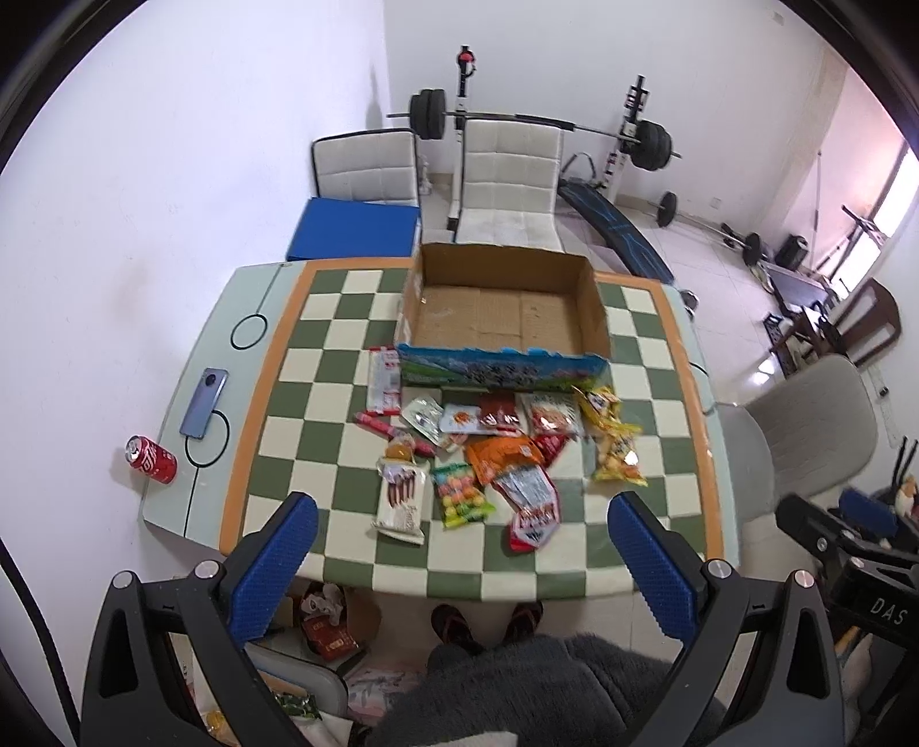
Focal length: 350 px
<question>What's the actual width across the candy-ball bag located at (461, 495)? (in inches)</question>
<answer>2.6</answer>
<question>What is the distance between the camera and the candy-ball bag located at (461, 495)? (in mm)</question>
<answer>482</answer>
